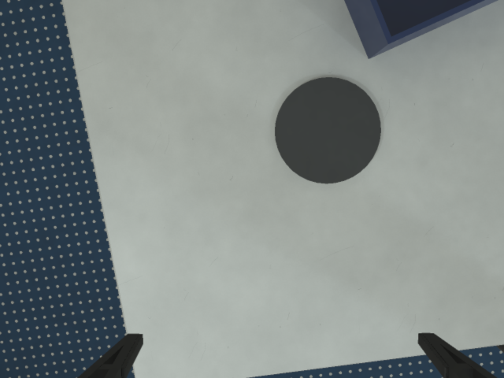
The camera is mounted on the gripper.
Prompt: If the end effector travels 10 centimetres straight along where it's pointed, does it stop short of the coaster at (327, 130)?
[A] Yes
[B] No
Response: [A] Yes

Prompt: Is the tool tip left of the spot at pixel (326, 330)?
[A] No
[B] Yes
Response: [B] Yes

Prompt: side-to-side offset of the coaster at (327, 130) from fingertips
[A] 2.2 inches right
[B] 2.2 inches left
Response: [A] 2.2 inches right

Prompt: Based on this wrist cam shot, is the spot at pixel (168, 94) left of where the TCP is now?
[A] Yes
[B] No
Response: [A] Yes

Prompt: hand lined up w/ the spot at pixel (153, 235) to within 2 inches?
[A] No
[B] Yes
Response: [A] No

